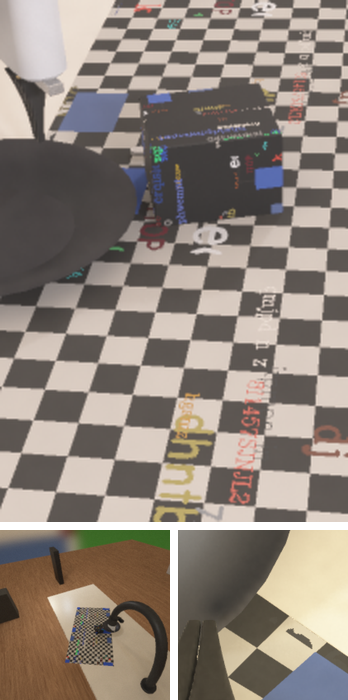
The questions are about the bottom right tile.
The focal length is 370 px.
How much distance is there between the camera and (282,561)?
134 mm

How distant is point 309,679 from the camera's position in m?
0.164

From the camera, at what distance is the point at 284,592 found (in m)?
0.140

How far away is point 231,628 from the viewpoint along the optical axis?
0.148 m

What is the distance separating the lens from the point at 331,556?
133 mm

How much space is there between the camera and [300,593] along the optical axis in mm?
141

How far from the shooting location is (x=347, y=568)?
136 mm

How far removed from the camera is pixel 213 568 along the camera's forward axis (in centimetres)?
11.9
